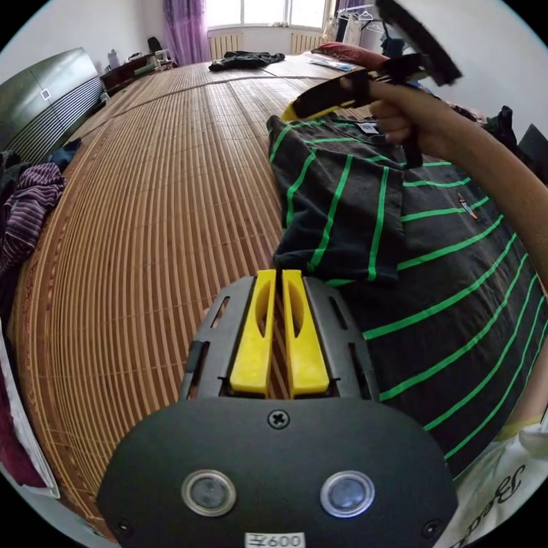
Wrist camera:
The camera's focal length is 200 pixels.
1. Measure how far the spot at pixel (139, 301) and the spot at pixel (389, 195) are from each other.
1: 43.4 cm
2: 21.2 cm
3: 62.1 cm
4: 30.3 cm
1: 43.4 cm
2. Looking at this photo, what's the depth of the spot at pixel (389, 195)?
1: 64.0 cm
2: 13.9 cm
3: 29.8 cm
3: 29.8 cm
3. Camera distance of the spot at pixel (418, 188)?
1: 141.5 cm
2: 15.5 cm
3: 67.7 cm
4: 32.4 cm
4: 32.4 cm
